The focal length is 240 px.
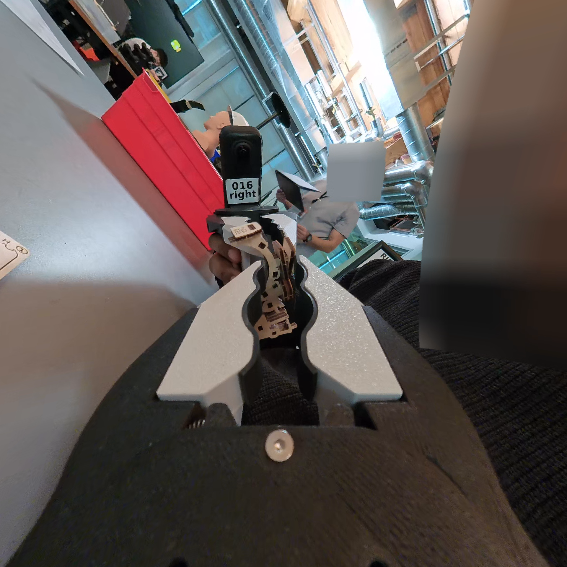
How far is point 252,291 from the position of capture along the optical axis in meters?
0.103

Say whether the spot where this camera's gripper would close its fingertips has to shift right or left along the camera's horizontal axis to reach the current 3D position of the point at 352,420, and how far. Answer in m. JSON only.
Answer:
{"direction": "right", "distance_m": 0.017}

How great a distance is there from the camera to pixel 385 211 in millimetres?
3693

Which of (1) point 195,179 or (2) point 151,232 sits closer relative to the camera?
(2) point 151,232

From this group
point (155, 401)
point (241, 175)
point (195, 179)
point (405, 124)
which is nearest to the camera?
point (155, 401)

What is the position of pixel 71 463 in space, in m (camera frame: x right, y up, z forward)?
(-0.046, -0.039, 0.051)

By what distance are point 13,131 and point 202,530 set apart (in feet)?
0.918

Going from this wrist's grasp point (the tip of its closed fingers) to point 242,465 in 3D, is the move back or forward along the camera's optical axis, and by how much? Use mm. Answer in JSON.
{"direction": "back", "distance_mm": 105}

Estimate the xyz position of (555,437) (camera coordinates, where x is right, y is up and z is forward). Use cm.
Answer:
(16.8, -9.6, 14.7)

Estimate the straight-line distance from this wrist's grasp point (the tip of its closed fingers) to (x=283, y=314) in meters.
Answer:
0.035

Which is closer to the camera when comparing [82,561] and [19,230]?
[82,561]

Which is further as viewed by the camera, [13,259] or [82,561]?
[13,259]

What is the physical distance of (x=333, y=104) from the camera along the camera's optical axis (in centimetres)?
399.3

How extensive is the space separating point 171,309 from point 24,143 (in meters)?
0.165

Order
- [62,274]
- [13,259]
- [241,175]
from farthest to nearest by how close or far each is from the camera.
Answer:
[241,175] > [62,274] > [13,259]

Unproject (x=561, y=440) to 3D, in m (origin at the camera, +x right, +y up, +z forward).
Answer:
(0.170, -0.096, 0.145)

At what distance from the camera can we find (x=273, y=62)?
4.398m

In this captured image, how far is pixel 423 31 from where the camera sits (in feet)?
8.177

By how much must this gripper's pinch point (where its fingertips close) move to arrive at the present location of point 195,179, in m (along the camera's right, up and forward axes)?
(-0.156, 0.169, 0.267)

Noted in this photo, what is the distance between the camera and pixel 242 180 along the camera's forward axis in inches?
10.82

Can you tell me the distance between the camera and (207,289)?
0.339 metres

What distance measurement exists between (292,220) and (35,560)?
210mm

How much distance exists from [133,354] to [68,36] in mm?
3527

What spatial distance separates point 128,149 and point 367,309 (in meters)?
0.481

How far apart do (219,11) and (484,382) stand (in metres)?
7.393

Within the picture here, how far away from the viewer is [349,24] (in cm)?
222.1

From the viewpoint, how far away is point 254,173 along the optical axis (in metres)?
0.273
